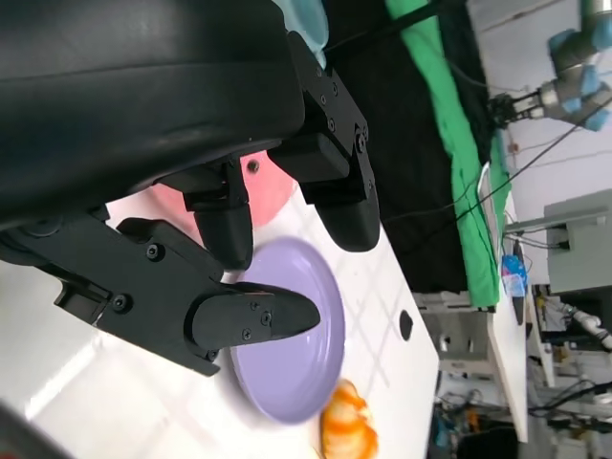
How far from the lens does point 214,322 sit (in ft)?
0.314

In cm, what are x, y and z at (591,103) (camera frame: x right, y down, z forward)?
(82.1, -37.0, 110.0)

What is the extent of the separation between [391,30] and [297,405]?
78.7 cm

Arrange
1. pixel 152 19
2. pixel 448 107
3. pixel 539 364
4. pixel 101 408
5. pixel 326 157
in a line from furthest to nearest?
pixel 539 364 → pixel 448 107 → pixel 101 408 → pixel 326 157 → pixel 152 19

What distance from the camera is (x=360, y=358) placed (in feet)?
1.904

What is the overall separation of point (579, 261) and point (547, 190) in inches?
30.70

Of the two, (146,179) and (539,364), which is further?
(539,364)

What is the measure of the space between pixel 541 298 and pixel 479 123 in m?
2.378

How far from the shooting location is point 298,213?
50.5cm

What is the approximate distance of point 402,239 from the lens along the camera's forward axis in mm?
1058

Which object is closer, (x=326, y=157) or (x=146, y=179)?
(x=146, y=179)

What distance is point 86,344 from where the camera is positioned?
0.830ft

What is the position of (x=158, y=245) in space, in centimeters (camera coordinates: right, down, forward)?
(-3.6, 0.4, 8.8)

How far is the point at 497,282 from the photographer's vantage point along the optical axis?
1.060 m

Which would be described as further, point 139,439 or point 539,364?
point 539,364

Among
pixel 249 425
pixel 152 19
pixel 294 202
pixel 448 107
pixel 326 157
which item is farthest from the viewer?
pixel 448 107

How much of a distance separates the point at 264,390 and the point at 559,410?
2827mm

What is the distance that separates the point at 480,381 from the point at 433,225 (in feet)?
7.165

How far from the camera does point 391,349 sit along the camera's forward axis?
2.227 ft

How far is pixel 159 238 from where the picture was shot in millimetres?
88

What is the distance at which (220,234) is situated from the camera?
0.152 m

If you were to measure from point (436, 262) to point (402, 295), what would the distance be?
35.0 cm

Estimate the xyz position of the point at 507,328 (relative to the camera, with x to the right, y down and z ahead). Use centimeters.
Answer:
(68.8, 34.8, 132.4)
